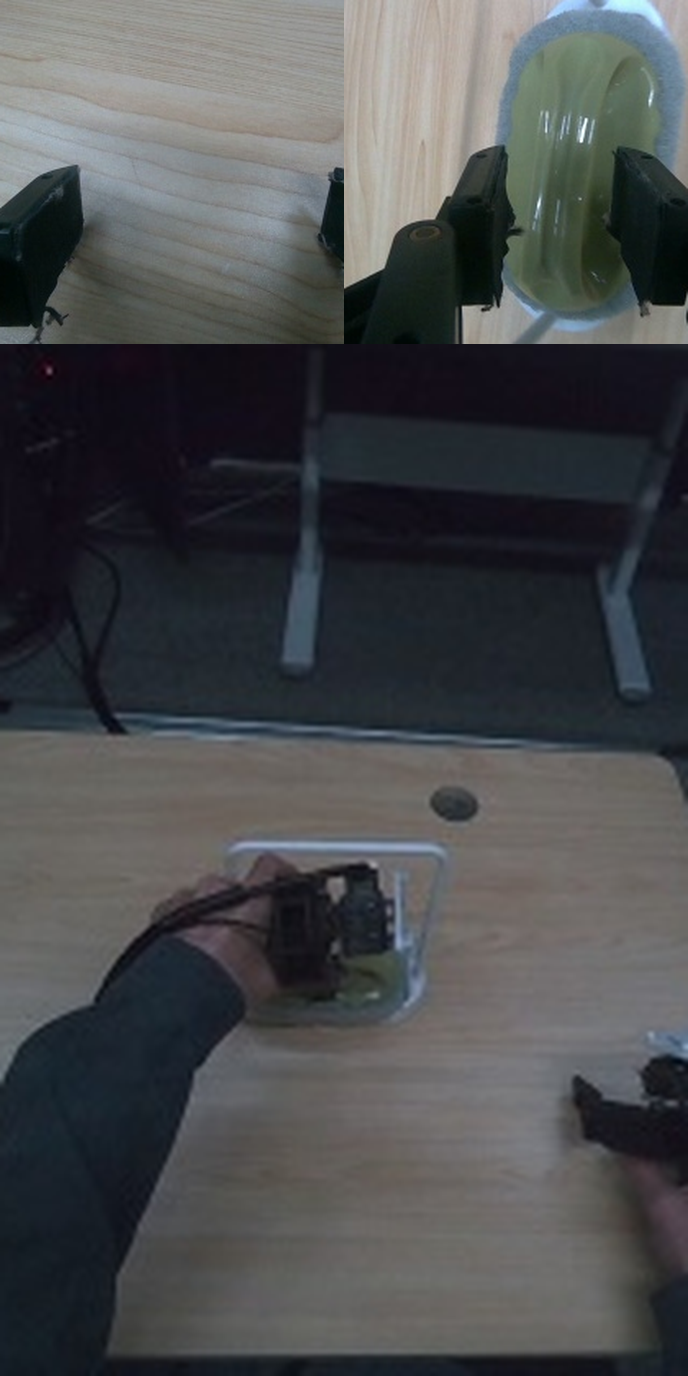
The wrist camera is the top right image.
Q: What is the distance between the camera and the spot at column 362, row 25 in meters?
A: 0.271 metres
Q: What's the distance between the spot at column 349, row 248 and the spot at column 364, row 213 in meters?
A: 0.037 metres
Q: Which is nearer to us in this shot, the spot at column 678, row 27 or the spot at column 415, row 104?
A: The spot at column 678, row 27
Q: How far into the scene is the spot at column 364, row 213, counting from the camera in meters?
A: 0.286 metres
